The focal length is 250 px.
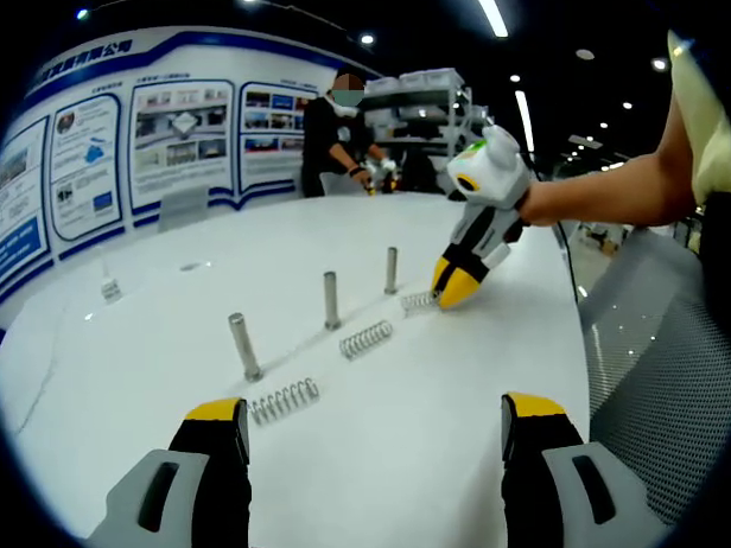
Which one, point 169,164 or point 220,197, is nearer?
point 169,164

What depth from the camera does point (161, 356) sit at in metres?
0.184

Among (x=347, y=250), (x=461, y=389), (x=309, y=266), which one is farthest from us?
(x=347, y=250)

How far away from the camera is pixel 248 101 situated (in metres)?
1.731

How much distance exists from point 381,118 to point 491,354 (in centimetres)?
346.8

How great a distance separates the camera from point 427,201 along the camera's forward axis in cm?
125.3

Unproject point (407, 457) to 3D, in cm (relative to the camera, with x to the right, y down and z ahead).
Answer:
(2.5, 11.1, 12.2)

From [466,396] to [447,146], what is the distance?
2.298 m

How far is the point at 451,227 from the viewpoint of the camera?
69.4 centimetres

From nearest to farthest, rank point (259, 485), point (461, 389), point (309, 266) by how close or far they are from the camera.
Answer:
point (259, 485), point (461, 389), point (309, 266)

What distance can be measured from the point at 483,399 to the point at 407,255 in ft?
1.041

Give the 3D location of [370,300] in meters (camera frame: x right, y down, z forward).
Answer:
(0.006, 0.032, 0.301)

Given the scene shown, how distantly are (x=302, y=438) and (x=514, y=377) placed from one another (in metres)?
0.175

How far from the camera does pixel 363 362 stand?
0.204 meters

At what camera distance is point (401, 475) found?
0.362 feet

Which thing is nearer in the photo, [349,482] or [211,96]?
[349,482]

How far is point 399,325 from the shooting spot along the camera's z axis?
253 millimetres

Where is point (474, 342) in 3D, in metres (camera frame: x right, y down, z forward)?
(0.107, 0.067, 0.225)

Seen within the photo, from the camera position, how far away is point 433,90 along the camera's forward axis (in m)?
1.854

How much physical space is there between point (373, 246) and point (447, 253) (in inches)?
9.02

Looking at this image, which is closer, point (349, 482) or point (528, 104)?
point (349, 482)

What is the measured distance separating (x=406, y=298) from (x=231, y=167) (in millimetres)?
2241

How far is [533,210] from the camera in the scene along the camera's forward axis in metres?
0.225
